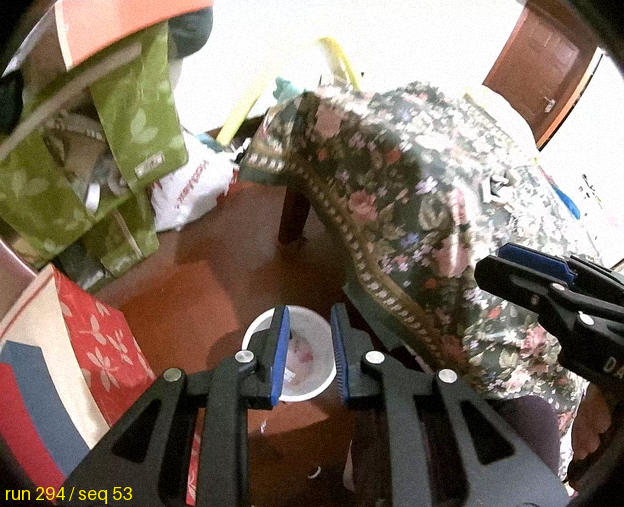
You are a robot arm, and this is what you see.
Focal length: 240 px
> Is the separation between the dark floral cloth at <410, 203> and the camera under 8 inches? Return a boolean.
false
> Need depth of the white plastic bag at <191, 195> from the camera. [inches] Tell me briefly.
25.2 inches or so.
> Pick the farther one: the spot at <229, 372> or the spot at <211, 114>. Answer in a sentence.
It's the spot at <211, 114>.
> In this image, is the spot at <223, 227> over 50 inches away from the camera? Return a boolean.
false
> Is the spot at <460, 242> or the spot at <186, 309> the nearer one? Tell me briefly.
Closer: the spot at <460, 242>
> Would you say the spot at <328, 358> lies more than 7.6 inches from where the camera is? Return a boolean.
true
